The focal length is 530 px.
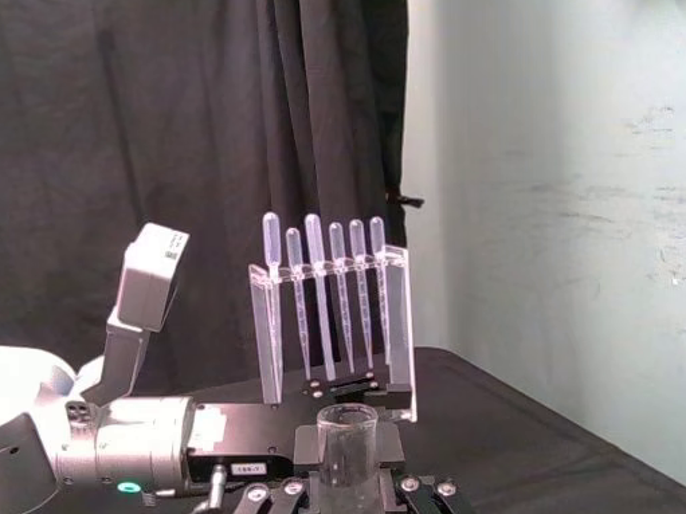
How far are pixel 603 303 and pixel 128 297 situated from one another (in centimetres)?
78.4

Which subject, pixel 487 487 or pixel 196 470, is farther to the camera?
pixel 487 487

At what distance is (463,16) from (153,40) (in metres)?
0.631

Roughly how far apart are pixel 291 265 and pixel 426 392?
0.254 m

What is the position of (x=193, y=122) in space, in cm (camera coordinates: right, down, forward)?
(-31.5, -28.4, 109.9)

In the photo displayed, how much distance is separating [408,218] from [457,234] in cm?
24.0

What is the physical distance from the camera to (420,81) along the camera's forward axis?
127.2 cm

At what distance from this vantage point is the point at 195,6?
1062mm

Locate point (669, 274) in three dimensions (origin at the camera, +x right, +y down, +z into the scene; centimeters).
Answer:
(43.7, 2.3, 72.7)

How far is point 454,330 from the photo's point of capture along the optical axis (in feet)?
4.286

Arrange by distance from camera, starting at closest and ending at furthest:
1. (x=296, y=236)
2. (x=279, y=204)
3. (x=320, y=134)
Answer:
1. (x=296, y=236)
2. (x=320, y=134)
3. (x=279, y=204)

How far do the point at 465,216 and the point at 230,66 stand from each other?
23.39 inches

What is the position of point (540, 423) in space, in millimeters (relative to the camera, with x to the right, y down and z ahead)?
(203, 172, 553)

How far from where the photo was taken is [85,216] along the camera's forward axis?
1.104 m

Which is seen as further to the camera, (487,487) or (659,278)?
(659,278)

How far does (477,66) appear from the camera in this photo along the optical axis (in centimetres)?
105.7

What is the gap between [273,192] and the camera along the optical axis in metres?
1.025

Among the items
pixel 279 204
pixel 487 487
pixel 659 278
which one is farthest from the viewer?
pixel 279 204

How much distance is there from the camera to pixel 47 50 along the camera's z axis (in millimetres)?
1035

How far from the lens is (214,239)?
45.23 inches

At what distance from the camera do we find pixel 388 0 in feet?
3.455

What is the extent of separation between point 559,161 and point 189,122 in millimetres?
722
